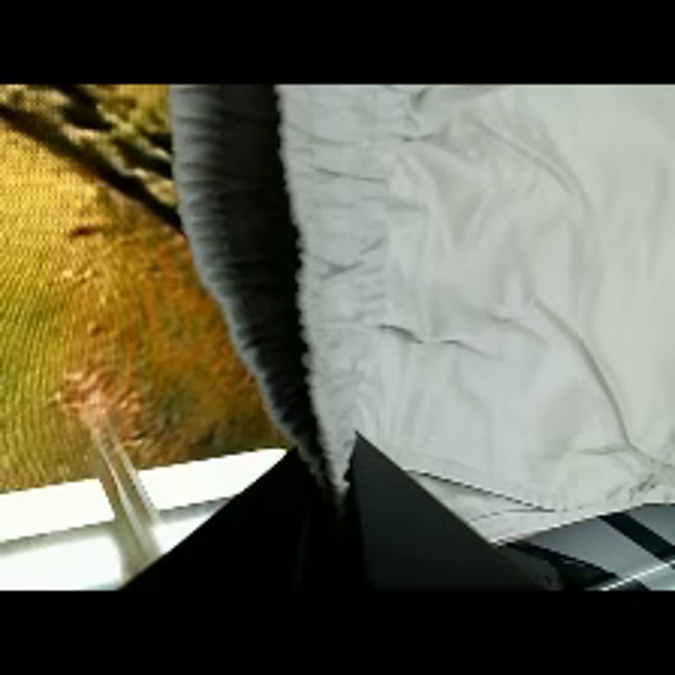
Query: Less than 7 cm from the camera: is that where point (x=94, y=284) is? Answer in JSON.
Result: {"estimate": false}
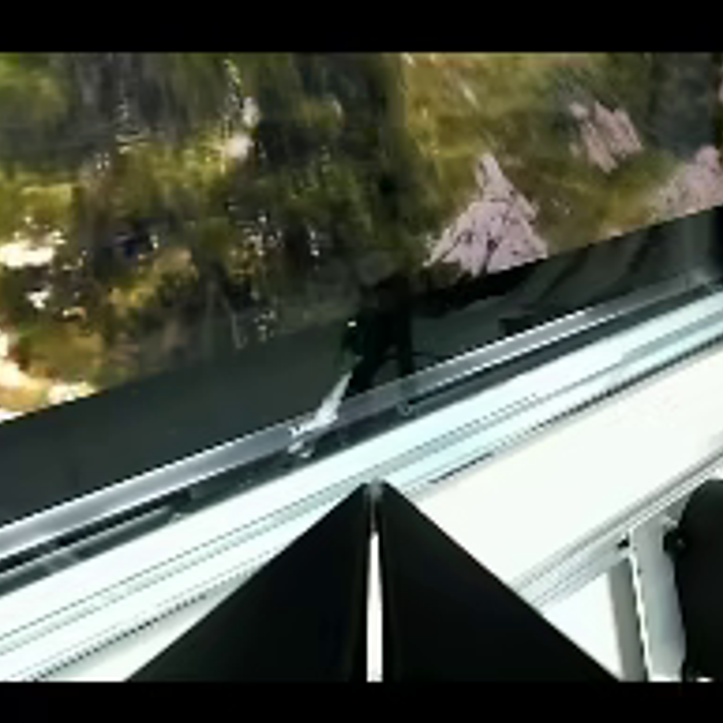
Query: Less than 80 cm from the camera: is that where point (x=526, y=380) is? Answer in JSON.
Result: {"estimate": true}
